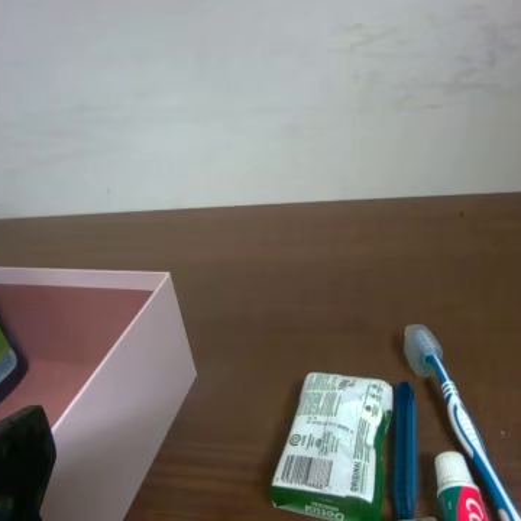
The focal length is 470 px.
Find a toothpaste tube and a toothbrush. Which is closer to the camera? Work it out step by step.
Toothpaste tube: at (459, 486), depth: about 23.2 cm
Toothbrush: at (420, 346), depth: about 32.8 cm
Depths: 23.2 < 32.8
Closer: toothpaste tube
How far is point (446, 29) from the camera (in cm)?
50.7
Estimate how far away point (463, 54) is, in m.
0.52
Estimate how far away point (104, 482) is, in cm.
23.9
